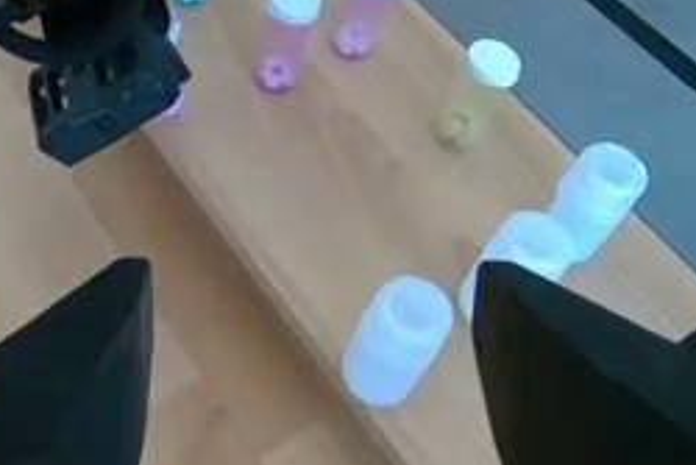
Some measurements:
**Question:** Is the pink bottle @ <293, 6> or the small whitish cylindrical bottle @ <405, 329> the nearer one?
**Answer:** small whitish cylindrical bottle

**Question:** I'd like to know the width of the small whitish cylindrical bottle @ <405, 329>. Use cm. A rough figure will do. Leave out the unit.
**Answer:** 3

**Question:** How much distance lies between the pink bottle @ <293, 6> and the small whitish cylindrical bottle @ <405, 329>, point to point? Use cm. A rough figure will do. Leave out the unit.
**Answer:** 18

